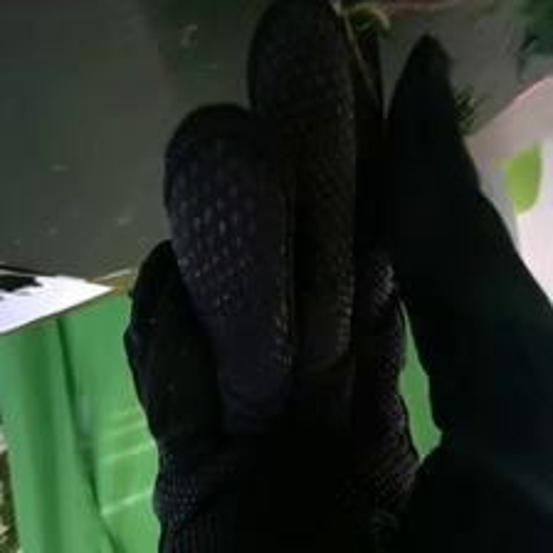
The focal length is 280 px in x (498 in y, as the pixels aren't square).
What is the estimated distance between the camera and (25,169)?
12.6 centimetres

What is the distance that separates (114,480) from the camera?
1.21m

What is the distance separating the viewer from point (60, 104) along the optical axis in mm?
103

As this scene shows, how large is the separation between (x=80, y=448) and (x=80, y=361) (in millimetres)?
208

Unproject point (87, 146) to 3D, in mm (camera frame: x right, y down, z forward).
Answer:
(-87, -33, 126)

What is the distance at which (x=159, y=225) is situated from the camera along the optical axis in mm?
233

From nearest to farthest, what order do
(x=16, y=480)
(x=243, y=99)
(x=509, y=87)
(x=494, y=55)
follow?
(x=243, y=99) → (x=494, y=55) → (x=509, y=87) → (x=16, y=480)

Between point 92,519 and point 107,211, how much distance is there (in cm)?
136.7

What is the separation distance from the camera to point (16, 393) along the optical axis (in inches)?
45.89

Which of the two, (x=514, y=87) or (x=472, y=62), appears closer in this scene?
(x=472, y=62)

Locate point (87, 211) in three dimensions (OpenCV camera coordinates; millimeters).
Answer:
(-120, -22, 173)

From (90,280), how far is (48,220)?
0.484ft

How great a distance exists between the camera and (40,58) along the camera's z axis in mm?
87

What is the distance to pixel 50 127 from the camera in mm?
110

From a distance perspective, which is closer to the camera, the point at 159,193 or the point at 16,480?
the point at 159,193

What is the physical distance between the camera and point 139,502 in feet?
4.02

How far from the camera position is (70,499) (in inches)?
46.29

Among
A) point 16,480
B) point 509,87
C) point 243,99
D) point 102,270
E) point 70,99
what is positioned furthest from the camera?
point 16,480

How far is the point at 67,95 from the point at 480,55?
0.676ft

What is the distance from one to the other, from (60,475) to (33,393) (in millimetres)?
227

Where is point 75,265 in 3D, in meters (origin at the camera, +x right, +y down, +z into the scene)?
(-0.181, -0.005, 0.245)

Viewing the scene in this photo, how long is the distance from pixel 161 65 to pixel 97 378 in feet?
4.54

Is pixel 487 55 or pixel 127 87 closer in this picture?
pixel 127 87
